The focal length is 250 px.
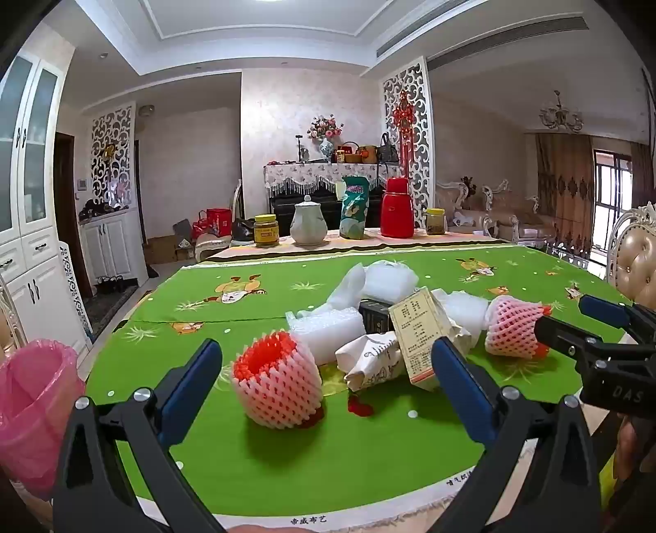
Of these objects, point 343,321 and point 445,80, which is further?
point 445,80

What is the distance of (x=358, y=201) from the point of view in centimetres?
90.3

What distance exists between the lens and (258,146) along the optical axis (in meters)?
2.544

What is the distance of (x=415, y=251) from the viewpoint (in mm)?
746

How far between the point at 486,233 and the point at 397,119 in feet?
6.025

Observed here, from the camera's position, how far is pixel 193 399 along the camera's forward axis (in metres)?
0.074

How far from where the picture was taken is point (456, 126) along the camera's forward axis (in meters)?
3.197

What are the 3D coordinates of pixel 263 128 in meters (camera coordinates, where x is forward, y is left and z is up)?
(2.495, 0.733, 1.619)

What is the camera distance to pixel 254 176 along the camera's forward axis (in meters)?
2.623

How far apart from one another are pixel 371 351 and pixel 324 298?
0.241 meters

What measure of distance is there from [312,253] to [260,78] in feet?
9.128

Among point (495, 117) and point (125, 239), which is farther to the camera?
point (495, 117)

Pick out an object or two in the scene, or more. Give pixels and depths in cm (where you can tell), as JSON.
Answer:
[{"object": "pink foam fruit net", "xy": [276, 380]}, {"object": "red flask", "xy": [396, 206], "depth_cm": 92.5}, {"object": "pink-lined bin", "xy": [33, 415]}, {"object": "white teapot", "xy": [308, 224], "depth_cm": 82.3}, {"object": "green tablecloth", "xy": [328, 459], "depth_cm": 16.4}]

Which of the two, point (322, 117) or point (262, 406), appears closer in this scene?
point (262, 406)

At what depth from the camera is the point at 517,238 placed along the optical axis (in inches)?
120.55

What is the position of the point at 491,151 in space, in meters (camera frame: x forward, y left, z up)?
(3.509, -2.978, 2.145)

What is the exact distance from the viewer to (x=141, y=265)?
8.642 feet

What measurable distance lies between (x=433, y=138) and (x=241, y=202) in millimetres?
2240
